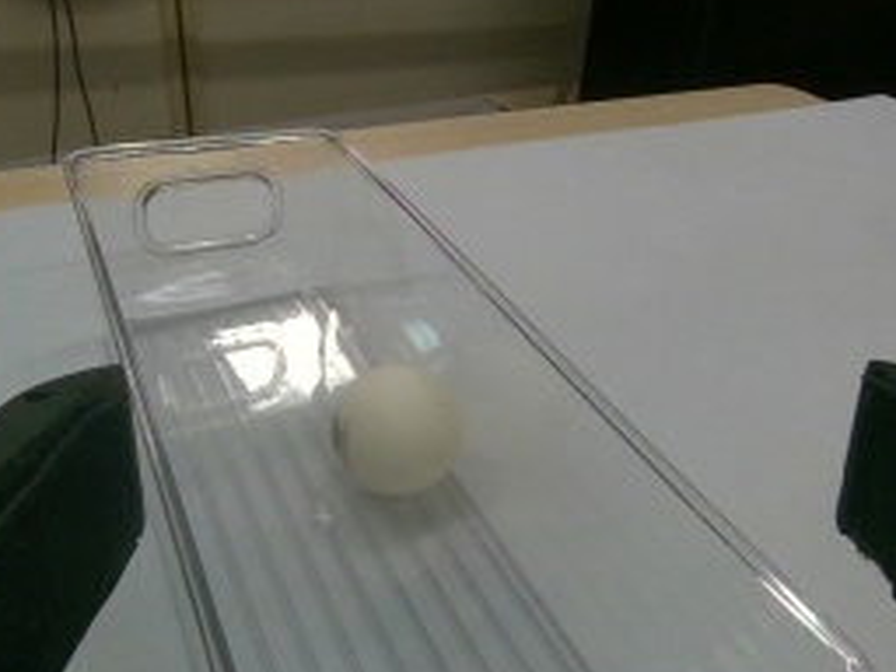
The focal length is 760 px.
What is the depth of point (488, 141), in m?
0.547
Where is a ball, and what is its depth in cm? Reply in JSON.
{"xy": [404, 428], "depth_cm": 23.0}
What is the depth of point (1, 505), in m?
0.065
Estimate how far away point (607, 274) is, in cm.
37.1
